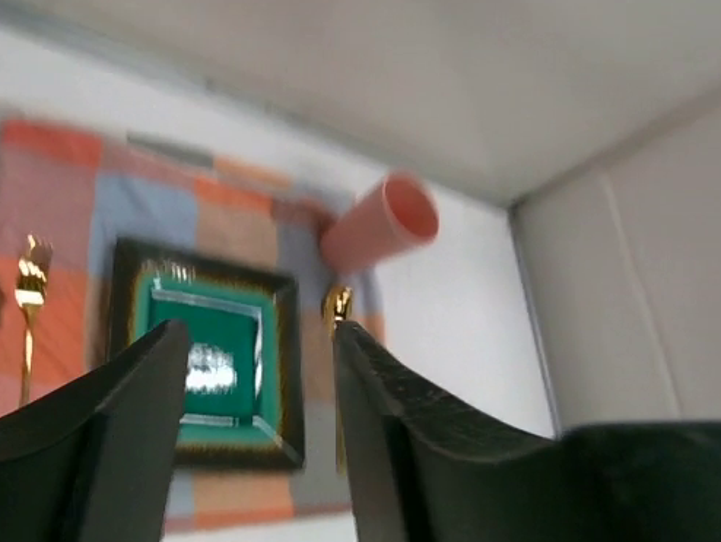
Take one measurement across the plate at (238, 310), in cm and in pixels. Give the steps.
True span ≈ 20.4 cm
Edges: (206, 256), (206, 466)
Apparent span = 466 - 256 = 210 px
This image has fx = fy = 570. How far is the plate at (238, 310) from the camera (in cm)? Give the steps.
Depth = focal length × true span / apparent span = 570 × 20.4 / 210 = 55.4 cm
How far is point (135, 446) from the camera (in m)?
0.100
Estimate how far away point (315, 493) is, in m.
0.566
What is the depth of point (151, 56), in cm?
65.7
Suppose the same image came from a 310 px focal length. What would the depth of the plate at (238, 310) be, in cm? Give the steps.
Depth = focal length × true span / apparent span = 310 × 20.4 / 210 = 30.1 cm
